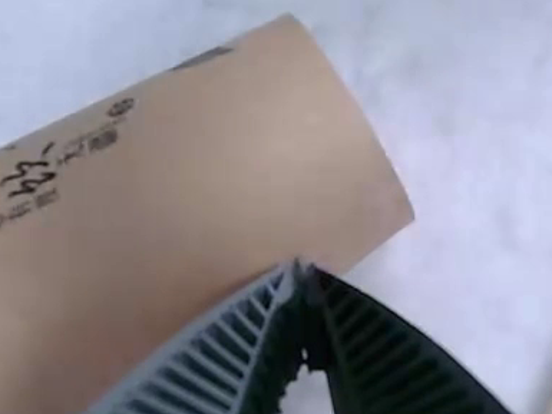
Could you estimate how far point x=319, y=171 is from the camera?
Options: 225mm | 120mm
120mm
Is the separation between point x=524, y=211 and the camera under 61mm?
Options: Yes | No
No
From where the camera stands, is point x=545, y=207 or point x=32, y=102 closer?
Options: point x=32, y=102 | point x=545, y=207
point x=545, y=207
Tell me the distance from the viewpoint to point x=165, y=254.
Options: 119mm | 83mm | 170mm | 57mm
119mm
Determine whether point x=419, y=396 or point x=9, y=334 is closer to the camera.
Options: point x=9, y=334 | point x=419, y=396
point x=419, y=396
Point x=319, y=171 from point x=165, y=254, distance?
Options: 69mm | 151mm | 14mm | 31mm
31mm
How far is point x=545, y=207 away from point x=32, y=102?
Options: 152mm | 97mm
152mm
